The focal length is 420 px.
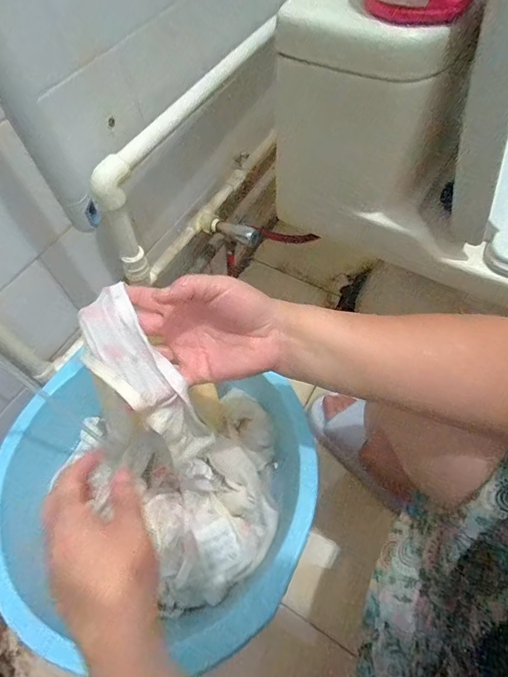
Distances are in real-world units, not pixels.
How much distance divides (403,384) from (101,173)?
40.8cm

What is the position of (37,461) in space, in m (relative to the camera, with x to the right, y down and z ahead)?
(-0.260, 0.145, 0.507)

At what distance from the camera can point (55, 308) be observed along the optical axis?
0.56m

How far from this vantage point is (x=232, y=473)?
0.52 meters

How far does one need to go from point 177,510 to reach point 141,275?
330 mm

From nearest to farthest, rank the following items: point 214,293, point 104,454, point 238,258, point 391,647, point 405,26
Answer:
point 214,293
point 405,26
point 391,647
point 104,454
point 238,258

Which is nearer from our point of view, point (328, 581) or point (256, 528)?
point (256, 528)

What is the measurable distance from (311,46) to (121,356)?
1.165ft

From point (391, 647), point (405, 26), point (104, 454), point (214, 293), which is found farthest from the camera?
point (104, 454)

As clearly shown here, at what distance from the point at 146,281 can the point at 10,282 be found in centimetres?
20.5

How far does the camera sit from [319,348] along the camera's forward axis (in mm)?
331

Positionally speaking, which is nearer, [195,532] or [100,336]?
[100,336]

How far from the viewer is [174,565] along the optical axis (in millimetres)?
463

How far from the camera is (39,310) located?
21.00 inches

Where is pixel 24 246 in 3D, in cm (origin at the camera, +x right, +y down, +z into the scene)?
(-27.0, -11.0, 47.9)

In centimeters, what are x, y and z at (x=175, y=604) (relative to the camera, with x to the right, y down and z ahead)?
(-8.6, 28.6, 47.5)

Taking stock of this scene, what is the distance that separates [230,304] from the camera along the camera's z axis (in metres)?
0.31

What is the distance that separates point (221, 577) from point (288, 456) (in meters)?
0.15

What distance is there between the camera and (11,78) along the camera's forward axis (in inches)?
12.45

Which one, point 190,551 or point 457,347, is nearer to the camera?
point 457,347

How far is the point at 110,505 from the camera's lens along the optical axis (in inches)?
12.00

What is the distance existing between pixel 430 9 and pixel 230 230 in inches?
16.25

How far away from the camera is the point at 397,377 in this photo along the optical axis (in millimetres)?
323
